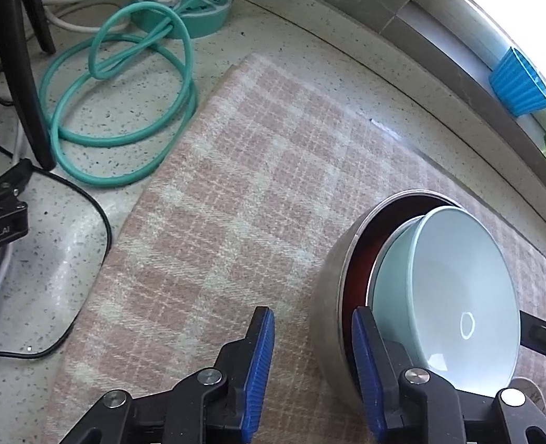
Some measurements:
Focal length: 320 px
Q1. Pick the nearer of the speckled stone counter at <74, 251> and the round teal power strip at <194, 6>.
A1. The speckled stone counter sits closer.

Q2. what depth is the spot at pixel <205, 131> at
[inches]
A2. 8.3 in or so.

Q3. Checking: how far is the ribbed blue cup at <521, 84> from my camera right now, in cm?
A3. I'd estimate 31.9 cm.

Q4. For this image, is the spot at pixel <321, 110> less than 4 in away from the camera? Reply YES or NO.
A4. NO

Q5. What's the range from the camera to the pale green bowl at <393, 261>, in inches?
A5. 5.2 in or so.

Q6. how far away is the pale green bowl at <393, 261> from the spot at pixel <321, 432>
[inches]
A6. 5.0 in or so.

